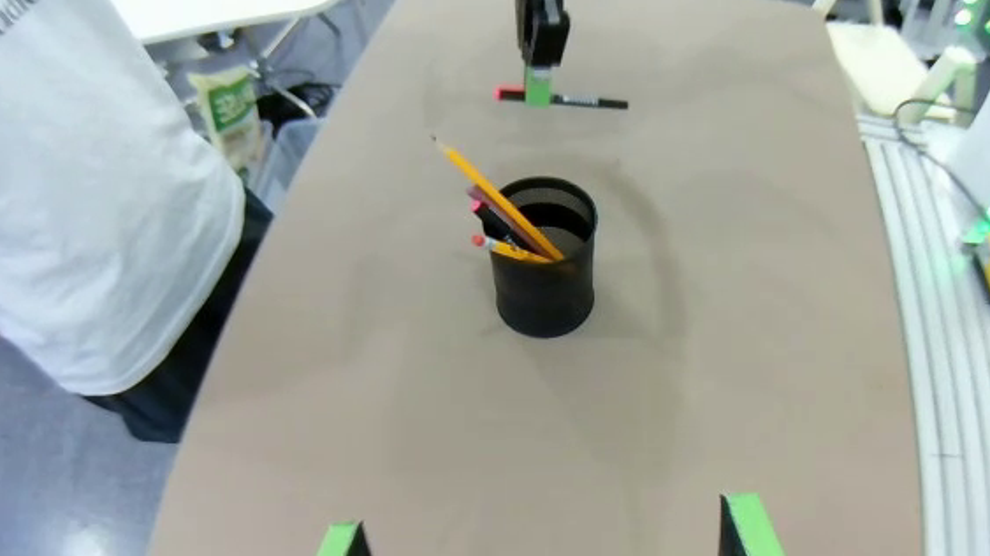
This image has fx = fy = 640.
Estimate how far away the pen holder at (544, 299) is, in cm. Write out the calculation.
True size ≈ 12.5 cm
Edge pixels: (539, 337), (545, 178)
Apparent size = √((545 − 539)² + (337 − 178)²) = 159 px
Distance = focal length × true size / apparent size = 640 × 12.5 / 159 = 50.3 cm
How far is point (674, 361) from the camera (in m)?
0.50
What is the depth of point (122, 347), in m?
0.60
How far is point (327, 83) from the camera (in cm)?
230.0
